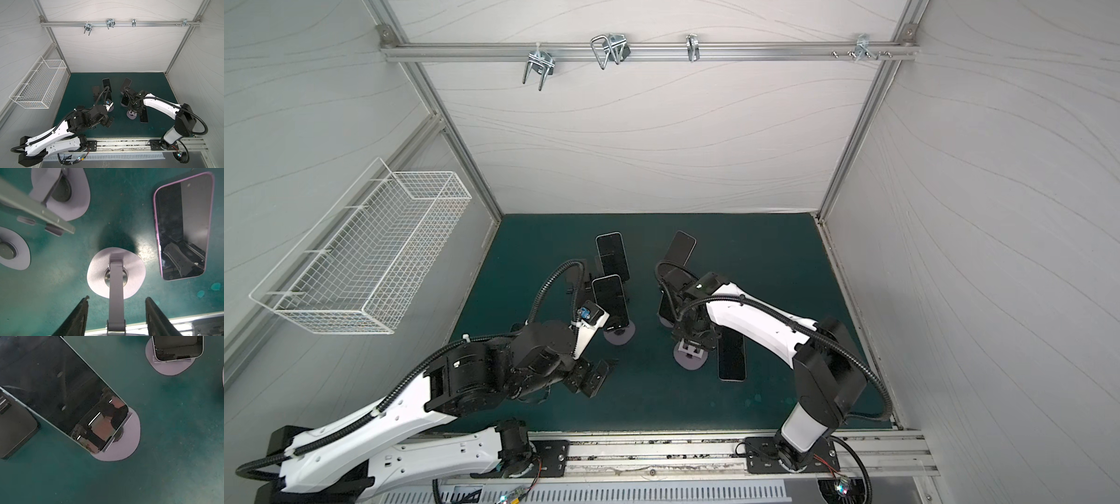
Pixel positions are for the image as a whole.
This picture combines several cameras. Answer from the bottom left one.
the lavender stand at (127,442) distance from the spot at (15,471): 0.167 m
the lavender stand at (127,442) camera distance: 0.349 m
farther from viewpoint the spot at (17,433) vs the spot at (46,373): The spot at (17,433)
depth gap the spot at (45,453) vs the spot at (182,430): 0.054 m
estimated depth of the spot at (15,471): 0.388 m
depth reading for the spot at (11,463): 0.394 m
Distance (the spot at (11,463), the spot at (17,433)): 0.043 m
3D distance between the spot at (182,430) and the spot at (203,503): 0.101 m
